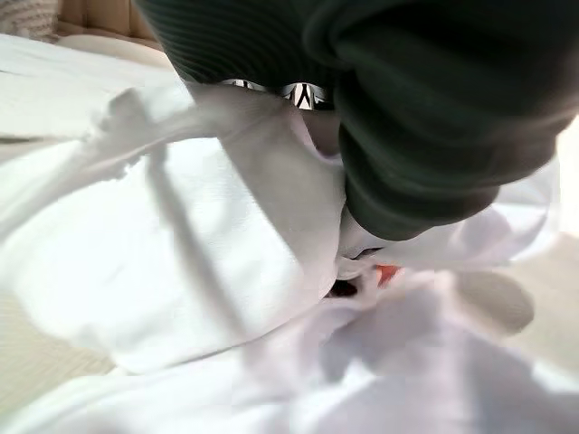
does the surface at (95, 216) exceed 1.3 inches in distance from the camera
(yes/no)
yes
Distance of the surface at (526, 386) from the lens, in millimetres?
112 millimetres
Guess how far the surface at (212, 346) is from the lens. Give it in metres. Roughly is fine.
0.07 metres
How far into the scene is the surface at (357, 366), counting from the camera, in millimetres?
113 millimetres
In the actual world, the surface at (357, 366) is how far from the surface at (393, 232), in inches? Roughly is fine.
3 inches
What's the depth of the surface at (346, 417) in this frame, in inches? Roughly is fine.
4 inches
